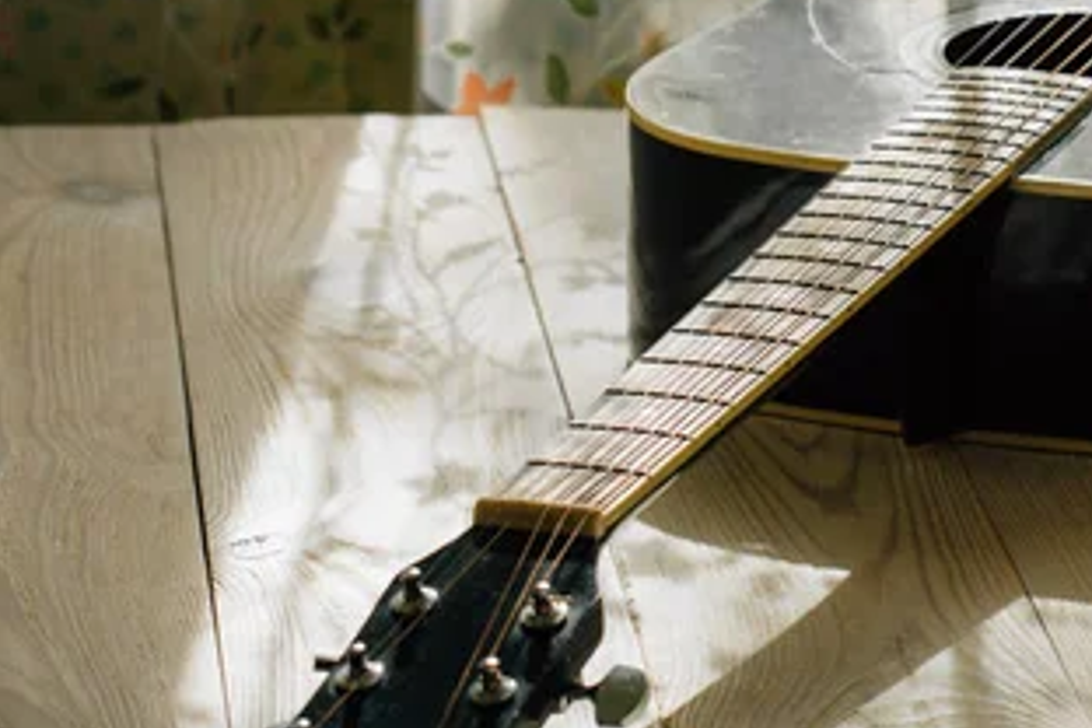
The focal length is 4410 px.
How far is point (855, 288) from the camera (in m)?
1.655
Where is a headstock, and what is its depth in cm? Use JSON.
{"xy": [414, 694], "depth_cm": 139.7}
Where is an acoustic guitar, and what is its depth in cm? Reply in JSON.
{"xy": [1055, 208], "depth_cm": 171.4}
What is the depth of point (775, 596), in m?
1.654
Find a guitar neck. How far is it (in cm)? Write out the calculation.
Location: (789, 295)
Edges: (509, 526), (1083, 78)
Size in pixels = sqrt((1083 - 509)**2 + (526 - 78)**2) = 728 px
Actual size ~ 27.5 cm
Distance from the camera = focal length * actual size / size in pixels = 4410 * 27.5 / 728 = 166.6 cm
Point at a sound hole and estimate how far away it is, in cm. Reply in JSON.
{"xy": [1079, 47], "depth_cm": 191.0}
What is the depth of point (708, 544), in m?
1.697
